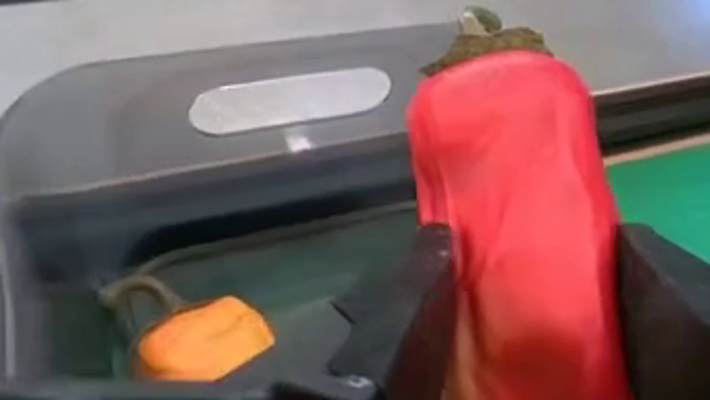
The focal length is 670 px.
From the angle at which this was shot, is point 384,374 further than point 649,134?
No

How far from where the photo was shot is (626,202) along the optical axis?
257mm

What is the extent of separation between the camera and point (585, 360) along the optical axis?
3.62 inches

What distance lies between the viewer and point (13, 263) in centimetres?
16.9

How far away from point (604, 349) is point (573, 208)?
2.1 cm

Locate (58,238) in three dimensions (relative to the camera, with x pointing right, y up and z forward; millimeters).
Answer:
(-76, -10, 188)

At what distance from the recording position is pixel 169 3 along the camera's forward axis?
149.1 cm

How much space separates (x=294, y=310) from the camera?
0.217 metres

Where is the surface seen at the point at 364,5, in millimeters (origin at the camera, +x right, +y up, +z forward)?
(24, 460, 1550)

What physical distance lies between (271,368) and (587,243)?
0.052 m

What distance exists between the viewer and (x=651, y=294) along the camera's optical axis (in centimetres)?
8.2

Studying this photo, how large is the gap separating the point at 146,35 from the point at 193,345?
1364 millimetres

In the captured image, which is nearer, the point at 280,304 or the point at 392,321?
the point at 392,321

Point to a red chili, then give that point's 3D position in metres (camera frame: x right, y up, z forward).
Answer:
(516,259), at (0.024, -0.009, 0.097)

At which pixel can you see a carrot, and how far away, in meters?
[195, 335], 0.175 meters

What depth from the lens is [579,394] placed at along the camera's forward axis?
92 millimetres

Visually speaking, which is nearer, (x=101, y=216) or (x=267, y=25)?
(x=101, y=216)

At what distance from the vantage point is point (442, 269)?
0.088 meters

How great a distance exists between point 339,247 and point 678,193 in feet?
0.470
